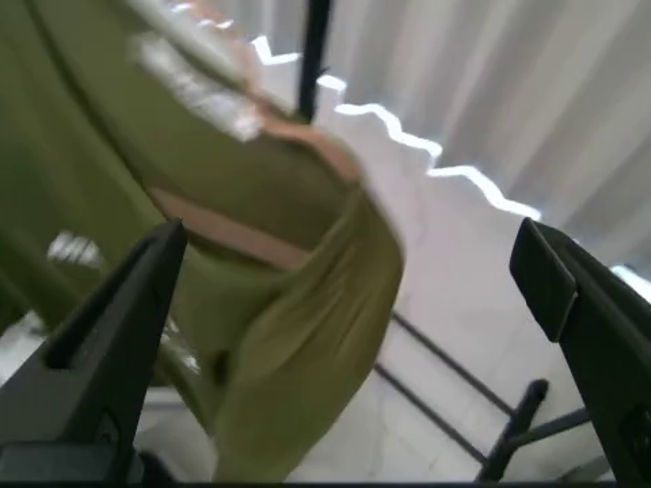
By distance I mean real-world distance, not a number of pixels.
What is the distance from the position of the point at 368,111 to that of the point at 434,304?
791 millimetres

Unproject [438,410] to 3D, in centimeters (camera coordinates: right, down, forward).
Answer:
(27.1, 39.9, 105.3)

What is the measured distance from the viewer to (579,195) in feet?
4.184

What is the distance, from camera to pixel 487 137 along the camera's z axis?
1406mm

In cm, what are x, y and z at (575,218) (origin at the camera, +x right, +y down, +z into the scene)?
(74.9, -7.6, 131.7)

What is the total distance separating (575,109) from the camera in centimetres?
115.9

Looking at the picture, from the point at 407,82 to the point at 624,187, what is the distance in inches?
28.34

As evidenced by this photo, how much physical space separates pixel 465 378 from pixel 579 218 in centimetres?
61.6

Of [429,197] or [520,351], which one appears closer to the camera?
[520,351]

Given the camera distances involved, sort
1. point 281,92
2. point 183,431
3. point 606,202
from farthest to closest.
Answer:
point 281,92 > point 606,202 > point 183,431

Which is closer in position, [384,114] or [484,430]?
[484,430]

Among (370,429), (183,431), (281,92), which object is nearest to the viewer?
(183,431)

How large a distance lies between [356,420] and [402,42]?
1133 millimetres

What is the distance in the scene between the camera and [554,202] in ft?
4.486

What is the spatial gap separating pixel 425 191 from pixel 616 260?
1.953 feet

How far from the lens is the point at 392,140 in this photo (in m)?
1.573

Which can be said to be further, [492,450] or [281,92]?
[281,92]

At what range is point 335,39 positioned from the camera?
5.071 feet

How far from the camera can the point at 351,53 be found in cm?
151.5

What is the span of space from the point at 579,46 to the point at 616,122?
215 mm

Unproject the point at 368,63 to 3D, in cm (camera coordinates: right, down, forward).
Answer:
(14.7, -62.5, 151.0)

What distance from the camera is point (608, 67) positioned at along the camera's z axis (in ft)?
3.452

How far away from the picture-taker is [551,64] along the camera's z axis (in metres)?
1.142
